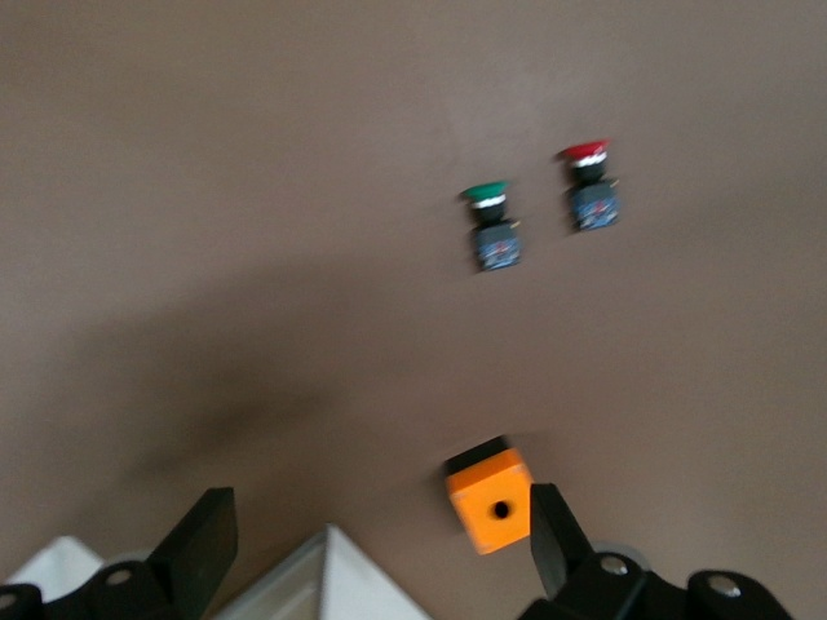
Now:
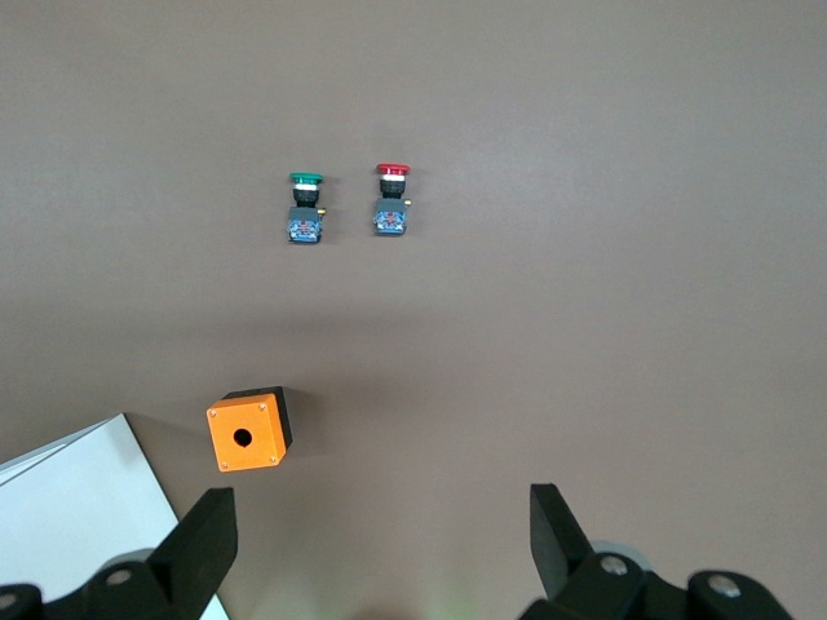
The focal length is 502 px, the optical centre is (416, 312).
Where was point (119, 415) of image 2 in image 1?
[333, 528]
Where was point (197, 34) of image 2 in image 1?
[300, 51]
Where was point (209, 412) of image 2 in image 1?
[455, 496]
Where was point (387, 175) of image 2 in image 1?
[583, 160]
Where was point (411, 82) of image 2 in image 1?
[578, 35]
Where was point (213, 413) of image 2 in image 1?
[460, 496]
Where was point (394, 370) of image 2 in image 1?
[626, 376]
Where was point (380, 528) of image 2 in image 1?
[643, 547]
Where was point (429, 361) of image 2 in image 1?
[663, 354]
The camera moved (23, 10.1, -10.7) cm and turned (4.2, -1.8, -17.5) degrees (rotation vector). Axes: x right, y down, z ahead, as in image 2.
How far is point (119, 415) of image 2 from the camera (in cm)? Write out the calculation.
Same point in image 1: (333, 528)
Lens distortion: small
Corrected for the turn = (333, 528) rotated by (-4.2, 1.8, 17.5) degrees = (278, 537)
Disparity in x = 278 − 119 = 159 px
Pixels from centre = 278 − 416 = -138 px
Depth = (focal length × move right − pixels from centre × move ahead) ÷ disparity = (502 × 23 − (-138) × (-10.7)) ÷ 159 = (11546 − 1476.6) ÷ 159 = 10069.4 ÷ 159 = 63.3 cm
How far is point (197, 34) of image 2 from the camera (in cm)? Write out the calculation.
Same point in image 1: (300, 51)
Lens distortion: small
Corrected for the turn = (300, 51) rotated by (-4.2, 1.8, 17.5) degrees = (395, 77)
Disparity in x = 395 − 197 = 198 px
Pixels from centre = 395 − 416 = -21 px
Depth = (focal length × move right − pixels from centre × move ahead) ÷ disparity = (502 × 23 − (-21) × (-10.7)) ÷ 198 = (11546 − 224.7) ÷ 198 = 11321.3 ÷ 198 = 57.2 cm
